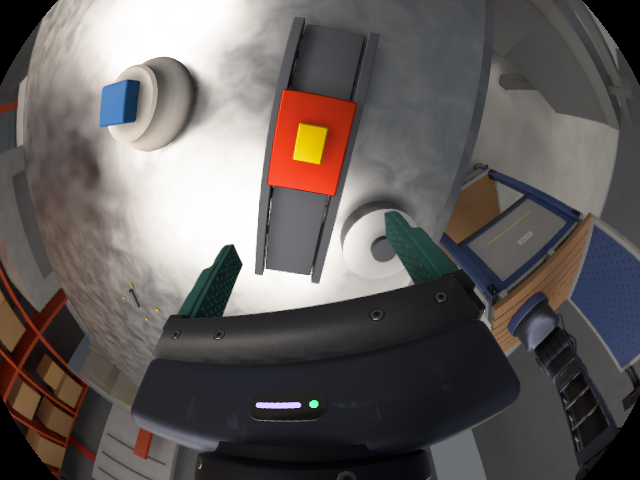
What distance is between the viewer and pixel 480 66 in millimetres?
176

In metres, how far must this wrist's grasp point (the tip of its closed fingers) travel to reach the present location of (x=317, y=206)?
0.125

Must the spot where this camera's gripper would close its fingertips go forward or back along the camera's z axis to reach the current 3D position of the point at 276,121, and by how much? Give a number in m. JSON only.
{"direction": "forward", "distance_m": 0.044}

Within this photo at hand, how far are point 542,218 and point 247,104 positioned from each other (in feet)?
3.448

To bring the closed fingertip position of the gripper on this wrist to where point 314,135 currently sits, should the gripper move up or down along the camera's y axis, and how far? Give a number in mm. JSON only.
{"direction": "up", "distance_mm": 103}

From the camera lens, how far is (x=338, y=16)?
0.157 meters

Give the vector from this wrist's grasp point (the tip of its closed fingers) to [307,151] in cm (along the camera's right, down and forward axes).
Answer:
(-0.5, -8.9, 5.0)

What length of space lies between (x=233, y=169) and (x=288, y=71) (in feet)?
0.458

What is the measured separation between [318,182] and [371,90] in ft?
0.442

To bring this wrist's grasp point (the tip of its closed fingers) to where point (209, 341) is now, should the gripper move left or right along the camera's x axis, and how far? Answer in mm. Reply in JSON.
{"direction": "left", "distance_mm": 28}

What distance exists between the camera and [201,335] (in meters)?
0.061

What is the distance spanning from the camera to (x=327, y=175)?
22.7 cm

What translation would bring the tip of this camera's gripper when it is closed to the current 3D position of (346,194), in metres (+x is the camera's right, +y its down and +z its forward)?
(0.043, -0.060, 0.124)

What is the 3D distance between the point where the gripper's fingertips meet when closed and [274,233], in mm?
144

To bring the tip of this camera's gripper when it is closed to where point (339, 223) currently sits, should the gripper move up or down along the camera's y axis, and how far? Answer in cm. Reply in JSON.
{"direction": "up", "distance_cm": 2.3}

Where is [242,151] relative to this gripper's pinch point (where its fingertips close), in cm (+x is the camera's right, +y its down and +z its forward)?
(-8.9, -11.1, 8.9)

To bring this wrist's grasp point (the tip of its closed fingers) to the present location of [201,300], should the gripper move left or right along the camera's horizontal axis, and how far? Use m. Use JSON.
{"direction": "left", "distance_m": 0.055}

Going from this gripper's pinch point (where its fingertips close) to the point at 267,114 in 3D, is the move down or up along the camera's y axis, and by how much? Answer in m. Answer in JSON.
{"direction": "up", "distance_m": 0.150}

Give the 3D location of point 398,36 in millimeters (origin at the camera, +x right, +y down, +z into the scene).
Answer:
(99, -256, 169)

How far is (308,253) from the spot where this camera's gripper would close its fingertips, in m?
0.153
